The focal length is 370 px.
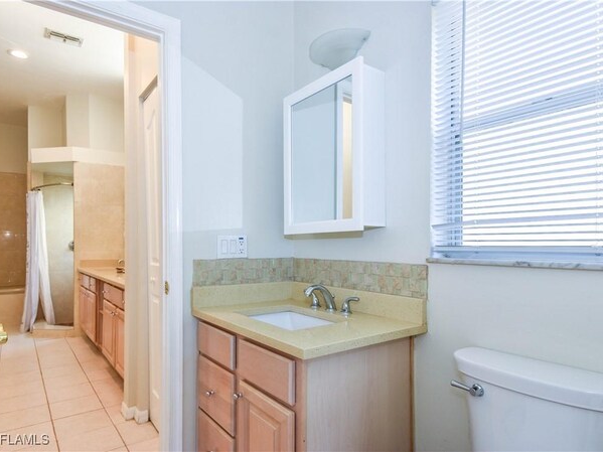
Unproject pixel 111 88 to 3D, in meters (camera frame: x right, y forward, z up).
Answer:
(-2.11, 4.08, 1.53)

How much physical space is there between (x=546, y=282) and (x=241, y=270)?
1.27 meters

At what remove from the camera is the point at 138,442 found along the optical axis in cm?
203

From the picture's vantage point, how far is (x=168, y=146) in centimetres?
165

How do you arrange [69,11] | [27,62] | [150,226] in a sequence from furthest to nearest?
[27,62] → [150,226] → [69,11]

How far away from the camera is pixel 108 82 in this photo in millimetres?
3920

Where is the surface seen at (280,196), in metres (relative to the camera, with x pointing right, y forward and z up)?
(-0.12, 2.01, 0.16)

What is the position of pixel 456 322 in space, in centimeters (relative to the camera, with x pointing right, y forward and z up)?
(53, 128, -33)

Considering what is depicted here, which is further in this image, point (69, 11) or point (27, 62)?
point (27, 62)

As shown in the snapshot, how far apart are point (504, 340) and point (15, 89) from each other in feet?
16.4

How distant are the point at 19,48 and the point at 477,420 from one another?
4.12 m

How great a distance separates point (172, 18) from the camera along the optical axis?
65.6 inches

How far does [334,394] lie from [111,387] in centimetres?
234

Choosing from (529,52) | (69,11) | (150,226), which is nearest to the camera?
(529,52)

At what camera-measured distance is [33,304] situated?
4.30 metres

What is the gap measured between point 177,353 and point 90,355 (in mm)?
2448

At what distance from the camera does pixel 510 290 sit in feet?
3.71

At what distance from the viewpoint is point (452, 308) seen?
1290 millimetres

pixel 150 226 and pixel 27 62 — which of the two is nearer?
pixel 150 226

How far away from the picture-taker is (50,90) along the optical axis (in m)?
4.04

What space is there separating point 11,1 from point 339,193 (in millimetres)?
2706

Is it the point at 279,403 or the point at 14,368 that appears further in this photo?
the point at 14,368

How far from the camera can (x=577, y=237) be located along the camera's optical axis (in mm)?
1017
